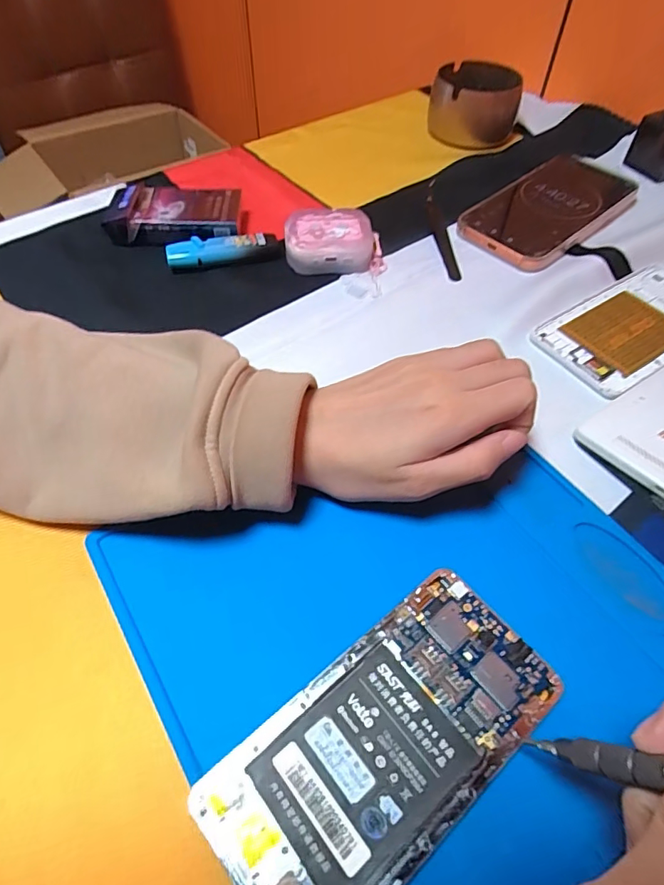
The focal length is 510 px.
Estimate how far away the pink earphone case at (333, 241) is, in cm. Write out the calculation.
Opposite edges: (284, 241), (378, 241)
True size across the line of sight ≈ 7.1 cm
Size in pixels = 378 - 284 = 94 px
Depth = focal length · true size / size in pixels = 510 · 7.1 / 94 = 38.5 cm
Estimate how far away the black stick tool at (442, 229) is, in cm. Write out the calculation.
Opposite edges: (429, 182), (456, 282)
True size across the line of sight ≈ 8.4 cm
Size in pixels = √((456 - 429)² + (282 - 182)²) = 104 px
Depth = focal length · true size / size in pixels = 510 · 8.4 / 104 = 41.2 cm
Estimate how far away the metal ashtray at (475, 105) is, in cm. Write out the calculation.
Opposite edges: (428, 104), (520, 104)
True size across the line of sight ≈ 9.0 cm
Size in pixels = 520 - 428 = 92 px
Depth = focal length · true size / size in pixels = 510 · 9.0 / 92 = 49.9 cm
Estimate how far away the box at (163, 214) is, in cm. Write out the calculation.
Opposite edges: (103, 215), (240, 214)
True size across the line of sight ≈ 10.8 cm
Size in pixels = √((240 - 103)² + (215 - 214)²) = 137 px
Depth = focal length · true size / size in pixels = 510 · 10.8 / 137 = 40.2 cm
